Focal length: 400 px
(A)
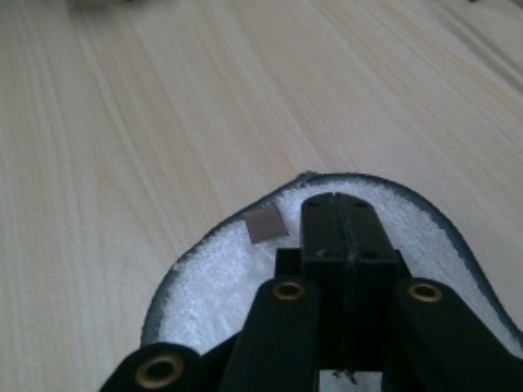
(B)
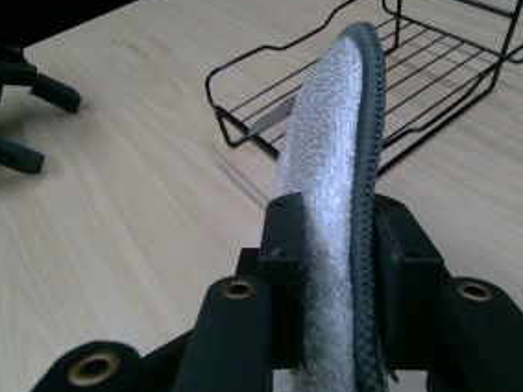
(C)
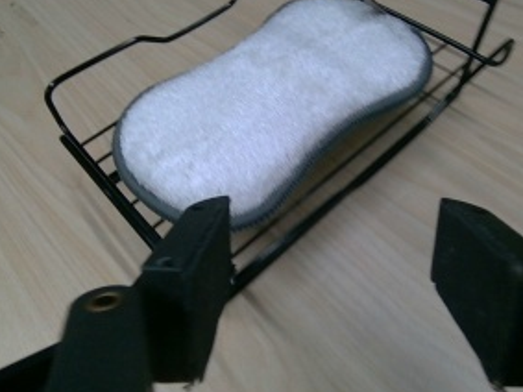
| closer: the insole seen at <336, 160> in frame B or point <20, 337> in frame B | insole seen at <336, 160> in frame B |
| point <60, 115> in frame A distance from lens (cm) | 18.7 |
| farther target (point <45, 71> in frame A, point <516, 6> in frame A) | point <45, 71> in frame A |
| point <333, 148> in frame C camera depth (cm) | 23.2 |
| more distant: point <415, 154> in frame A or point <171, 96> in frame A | point <171, 96> in frame A |
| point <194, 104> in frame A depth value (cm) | 17.6 |
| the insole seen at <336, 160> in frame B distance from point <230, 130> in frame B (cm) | 25.8 |
